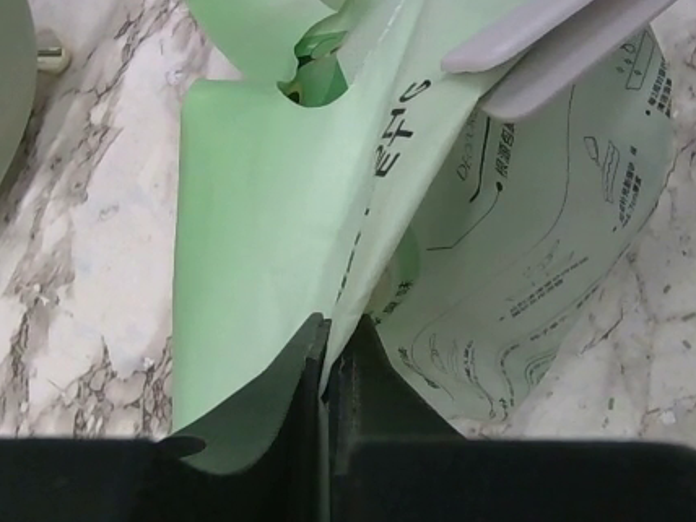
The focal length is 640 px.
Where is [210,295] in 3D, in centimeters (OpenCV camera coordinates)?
(-3.4, 0.8, 16.1)

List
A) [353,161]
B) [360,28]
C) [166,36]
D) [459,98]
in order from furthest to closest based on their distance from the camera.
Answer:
[166,36] → [360,28] → [353,161] → [459,98]

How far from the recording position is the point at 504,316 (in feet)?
0.63

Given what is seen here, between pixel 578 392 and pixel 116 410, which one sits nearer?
pixel 578 392

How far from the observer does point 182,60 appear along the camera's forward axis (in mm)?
364

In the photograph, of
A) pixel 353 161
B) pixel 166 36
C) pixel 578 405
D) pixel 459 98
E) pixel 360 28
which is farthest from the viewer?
pixel 166 36

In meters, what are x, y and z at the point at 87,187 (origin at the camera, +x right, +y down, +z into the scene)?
(-0.150, -0.042, 0.368)

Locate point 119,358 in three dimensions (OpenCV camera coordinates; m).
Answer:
(-0.124, 0.053, 0.349)

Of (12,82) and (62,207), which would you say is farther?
(62,207)

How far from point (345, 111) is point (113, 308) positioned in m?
0.25

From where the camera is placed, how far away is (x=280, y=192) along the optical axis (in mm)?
151

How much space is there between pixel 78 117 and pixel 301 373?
12.89 inches

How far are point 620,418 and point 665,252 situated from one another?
0.258ft

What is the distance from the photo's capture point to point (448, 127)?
0.379 feet

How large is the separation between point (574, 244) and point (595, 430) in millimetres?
136

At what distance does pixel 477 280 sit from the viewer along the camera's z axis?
171 millimetres

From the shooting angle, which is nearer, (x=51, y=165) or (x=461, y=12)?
(x=461, y=12)

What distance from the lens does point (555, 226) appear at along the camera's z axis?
178mm

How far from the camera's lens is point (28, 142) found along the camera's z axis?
0.38m

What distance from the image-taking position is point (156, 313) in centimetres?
34.7

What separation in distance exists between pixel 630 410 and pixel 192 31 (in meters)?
0.30

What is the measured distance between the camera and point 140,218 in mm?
357

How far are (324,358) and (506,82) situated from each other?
6.0cm
